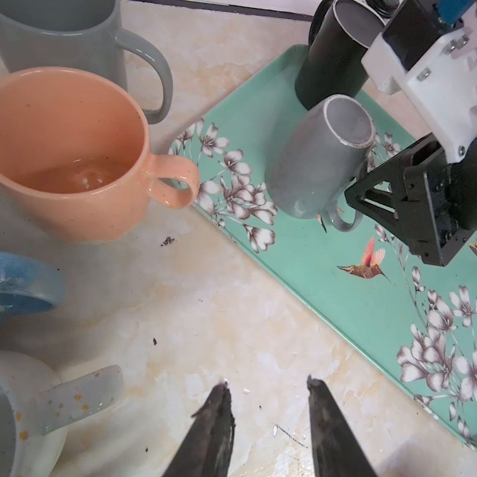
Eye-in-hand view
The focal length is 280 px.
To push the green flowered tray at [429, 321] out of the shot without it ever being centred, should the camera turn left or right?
Left.
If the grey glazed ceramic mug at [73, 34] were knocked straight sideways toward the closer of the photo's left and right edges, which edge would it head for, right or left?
Left.
